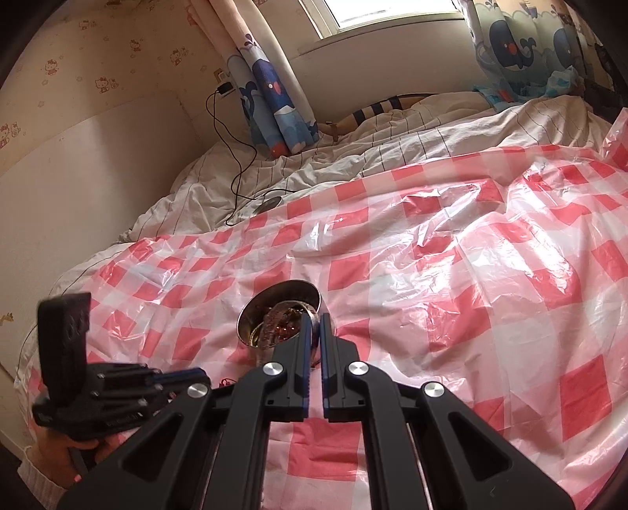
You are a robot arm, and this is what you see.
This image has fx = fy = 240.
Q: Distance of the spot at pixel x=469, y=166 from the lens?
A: The camera is 32 cm from the spot at pixel x=469, y=166.
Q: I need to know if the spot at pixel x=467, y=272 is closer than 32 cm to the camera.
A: Yes
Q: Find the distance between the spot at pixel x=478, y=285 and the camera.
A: Approximately 18 cm.
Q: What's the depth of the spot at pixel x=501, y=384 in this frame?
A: Estimated at 11 cm.
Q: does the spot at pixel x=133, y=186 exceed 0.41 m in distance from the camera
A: Yes
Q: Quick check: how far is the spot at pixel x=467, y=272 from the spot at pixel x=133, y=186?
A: It comes to 104 cm.
